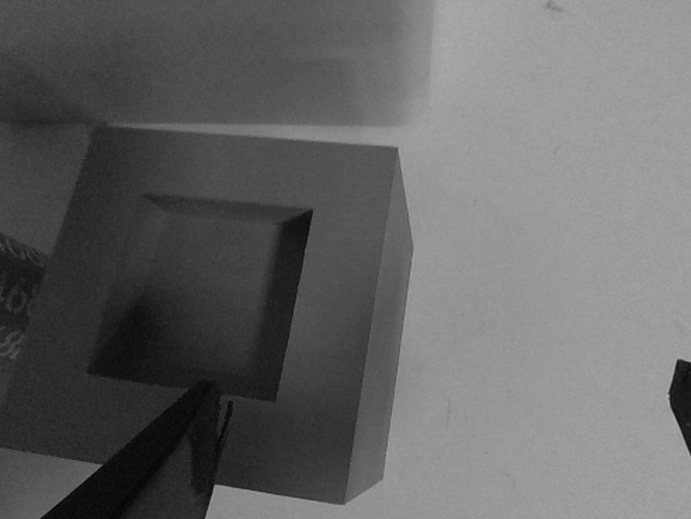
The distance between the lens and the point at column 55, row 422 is 0.140 m.
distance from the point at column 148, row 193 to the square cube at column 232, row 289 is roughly 0.035 m
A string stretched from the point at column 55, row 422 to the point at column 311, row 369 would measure 0.064 m.
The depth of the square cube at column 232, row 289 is 0.154 m.
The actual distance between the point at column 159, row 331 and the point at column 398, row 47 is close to 0.119 m.
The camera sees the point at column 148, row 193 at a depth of 0.157 m.
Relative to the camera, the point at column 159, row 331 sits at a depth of 0.153 m.
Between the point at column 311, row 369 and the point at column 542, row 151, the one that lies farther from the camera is the point at column 542, row 151.
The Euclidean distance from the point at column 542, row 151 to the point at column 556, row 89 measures 0.031 m.
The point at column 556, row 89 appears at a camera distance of 0.239 m.
